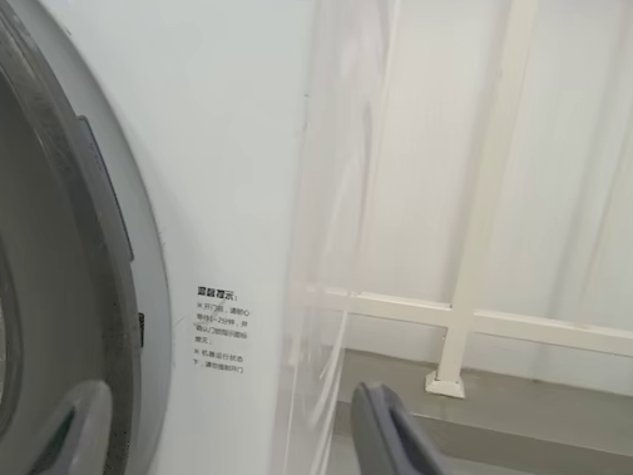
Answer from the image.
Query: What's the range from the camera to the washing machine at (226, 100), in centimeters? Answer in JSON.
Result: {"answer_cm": 29}
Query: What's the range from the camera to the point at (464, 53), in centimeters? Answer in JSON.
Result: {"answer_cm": 111}
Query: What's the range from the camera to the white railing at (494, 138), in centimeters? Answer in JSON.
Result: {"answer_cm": 106}
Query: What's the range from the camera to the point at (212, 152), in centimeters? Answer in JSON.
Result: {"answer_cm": 30}
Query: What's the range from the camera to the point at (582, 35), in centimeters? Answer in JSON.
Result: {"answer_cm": 110}
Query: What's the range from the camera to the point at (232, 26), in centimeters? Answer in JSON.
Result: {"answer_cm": 28}
